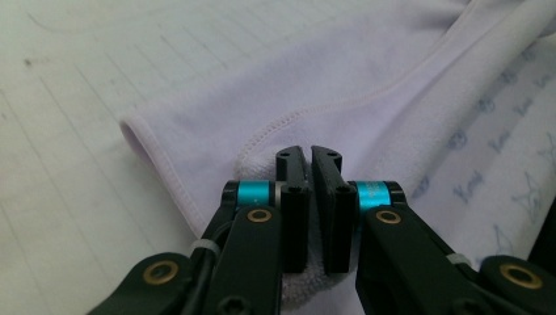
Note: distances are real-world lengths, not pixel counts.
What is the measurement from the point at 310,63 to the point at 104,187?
15.1cm

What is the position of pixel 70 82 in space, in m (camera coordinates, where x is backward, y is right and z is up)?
(-0.170, -0.126, 0.045)

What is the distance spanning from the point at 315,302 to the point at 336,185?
0.044 metres

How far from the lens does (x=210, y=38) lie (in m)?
0.214

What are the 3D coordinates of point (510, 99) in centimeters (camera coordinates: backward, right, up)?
(-22.6, 18.6, 4.7)

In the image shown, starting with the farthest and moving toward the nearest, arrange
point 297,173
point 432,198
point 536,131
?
point 536,131, point 432,198, point 297,173

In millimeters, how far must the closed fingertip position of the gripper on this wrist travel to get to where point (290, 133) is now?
51

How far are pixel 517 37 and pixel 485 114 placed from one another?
0.200 ft

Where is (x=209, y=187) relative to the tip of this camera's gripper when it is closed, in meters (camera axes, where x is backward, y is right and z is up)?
(-0.012, -0.040, -0.006)

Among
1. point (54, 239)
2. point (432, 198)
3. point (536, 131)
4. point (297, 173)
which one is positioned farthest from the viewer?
point (536, 131)

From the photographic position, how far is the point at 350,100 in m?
0.189

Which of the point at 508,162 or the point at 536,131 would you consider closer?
the point at 508,162

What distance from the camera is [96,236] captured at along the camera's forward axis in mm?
123

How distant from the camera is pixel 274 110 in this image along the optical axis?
0.177 meters

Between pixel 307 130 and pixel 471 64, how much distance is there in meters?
0.130

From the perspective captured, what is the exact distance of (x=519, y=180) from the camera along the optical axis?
6.95 inches

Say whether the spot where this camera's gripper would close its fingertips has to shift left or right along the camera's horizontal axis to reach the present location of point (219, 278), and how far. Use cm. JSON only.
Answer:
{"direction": "left", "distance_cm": 2.0}

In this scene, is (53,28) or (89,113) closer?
(89,113)

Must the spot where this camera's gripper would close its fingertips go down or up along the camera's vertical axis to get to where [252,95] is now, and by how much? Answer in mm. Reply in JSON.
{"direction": "up", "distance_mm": 46}

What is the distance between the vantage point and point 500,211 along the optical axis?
16.1 cm

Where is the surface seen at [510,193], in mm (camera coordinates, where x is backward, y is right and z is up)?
(-170, 140, -22)

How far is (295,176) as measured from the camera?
90 mm

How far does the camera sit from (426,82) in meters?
0.201

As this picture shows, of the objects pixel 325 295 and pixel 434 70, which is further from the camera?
pixel 434 70

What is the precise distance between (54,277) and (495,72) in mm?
275

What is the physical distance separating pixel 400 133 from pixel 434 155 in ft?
0.075

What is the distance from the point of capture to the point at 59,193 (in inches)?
5.17
